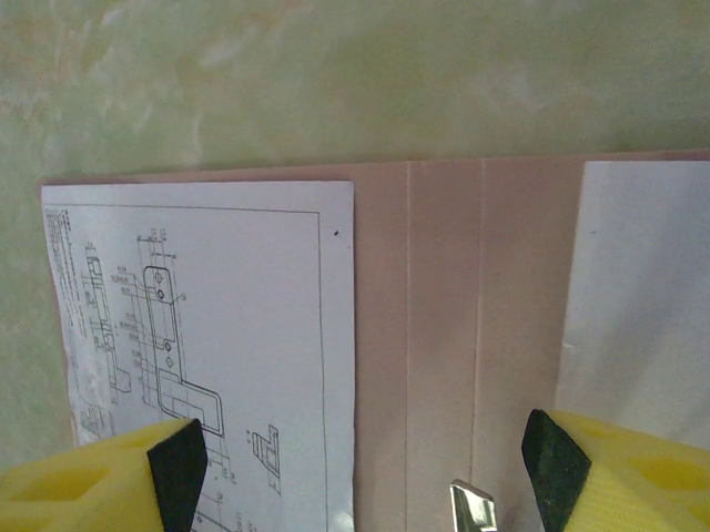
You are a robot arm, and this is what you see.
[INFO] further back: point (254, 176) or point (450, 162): Point (254, 176).
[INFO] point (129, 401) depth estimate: 22.5 centimetres.
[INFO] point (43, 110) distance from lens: 22.8 centimetres.
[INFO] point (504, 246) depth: 10.6 centimetres.
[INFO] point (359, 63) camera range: 12.2 centimetres.
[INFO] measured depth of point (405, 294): 12.4 centimetres.
